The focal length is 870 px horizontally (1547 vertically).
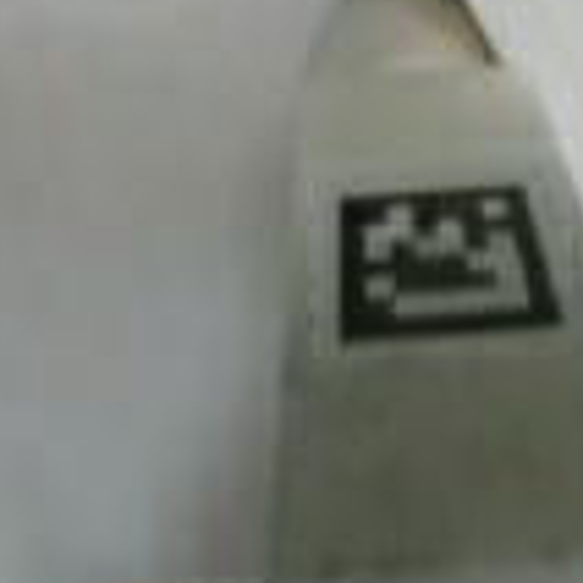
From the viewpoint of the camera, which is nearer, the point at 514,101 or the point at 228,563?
the point at 514,101

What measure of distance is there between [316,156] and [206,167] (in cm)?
5.6

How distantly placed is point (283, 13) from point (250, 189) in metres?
0.019

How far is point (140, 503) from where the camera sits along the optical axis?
16.6 centimetres

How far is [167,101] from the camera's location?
0.148m

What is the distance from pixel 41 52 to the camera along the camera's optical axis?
14.7cm

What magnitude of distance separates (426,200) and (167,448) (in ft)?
0.277

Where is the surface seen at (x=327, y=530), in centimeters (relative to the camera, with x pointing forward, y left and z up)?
(6.4, -0.3, -1.0)

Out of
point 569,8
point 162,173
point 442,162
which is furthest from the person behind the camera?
point 162,173

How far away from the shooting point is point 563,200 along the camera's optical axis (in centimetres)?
8.8

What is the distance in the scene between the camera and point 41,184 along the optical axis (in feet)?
0.500

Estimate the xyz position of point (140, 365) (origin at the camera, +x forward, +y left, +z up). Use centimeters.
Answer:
(16.0, 2.6, -0.7)

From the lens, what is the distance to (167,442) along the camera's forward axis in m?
0.163

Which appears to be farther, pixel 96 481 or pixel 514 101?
pixel 96 481

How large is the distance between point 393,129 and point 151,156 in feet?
0.203

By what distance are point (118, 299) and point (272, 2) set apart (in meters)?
0.040

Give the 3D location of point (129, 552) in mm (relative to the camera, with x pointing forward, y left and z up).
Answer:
(168, 30, -27)

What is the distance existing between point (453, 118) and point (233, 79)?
0.054 metres

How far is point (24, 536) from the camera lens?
168 millimetres

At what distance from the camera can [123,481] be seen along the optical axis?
6.49 inches

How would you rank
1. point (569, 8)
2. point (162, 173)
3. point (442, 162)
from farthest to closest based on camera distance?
point (162, 173) → point (569, 8) → point (442, 162)

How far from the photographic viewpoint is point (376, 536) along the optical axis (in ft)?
0.205
